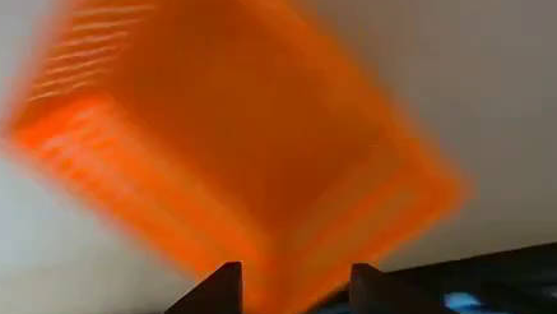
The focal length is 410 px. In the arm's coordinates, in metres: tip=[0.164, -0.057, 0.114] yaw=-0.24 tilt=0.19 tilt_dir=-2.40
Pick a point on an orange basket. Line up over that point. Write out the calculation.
Orange basket: pixel (200, 114)
Going straight down, the gripper lands at: (304, 132)
Offset right in the picture ≈ -0.054 m
Offset up in the picture ≈ 0.009 m
Picture right, in the arm's axes = (cos(yaw), sin(yaw)) = (cos(-0.24), sin(-0.24)) = (0.971, -0.238)
Picture up, in the arm's axes = (-sin(yaw), cos(yaw)) = (0.238, 0.971)
Move = offset right * picture right + offset up * picture up = -0.054 * (0.971, -0.238) + 0.009 * (0.238, 0.971) = (-0.050, 0.022) m
Goal = tip + move = (0.164, -0.057) + (-0.050, 0.022) = (0.114, -0.035) m
Distance to move = sqrt((-0.050)^2 + 0.022^2) = 0.055 m
Lined up before the move (within 0.02 m)? 0.055 >= 0.02, so no
